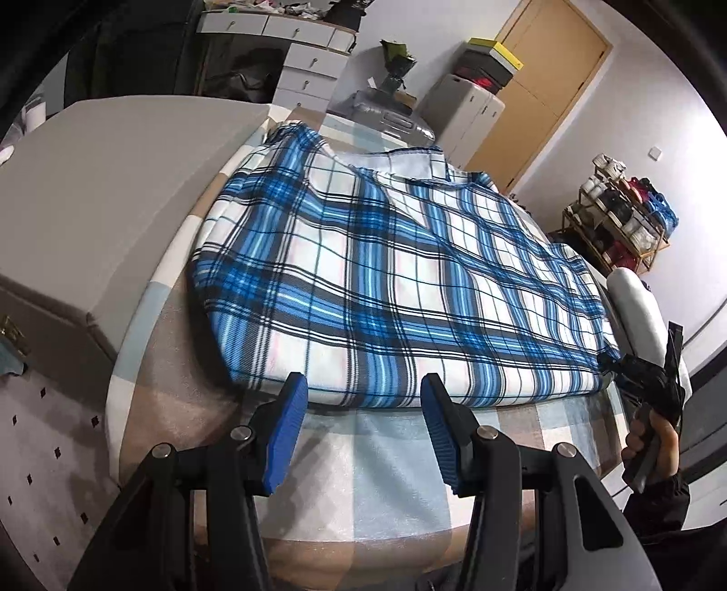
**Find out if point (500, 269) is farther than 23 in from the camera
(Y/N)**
N

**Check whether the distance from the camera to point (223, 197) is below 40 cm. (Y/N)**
Y

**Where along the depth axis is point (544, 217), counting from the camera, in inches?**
about 67.4 in

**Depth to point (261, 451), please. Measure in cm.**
about 6.9 cm

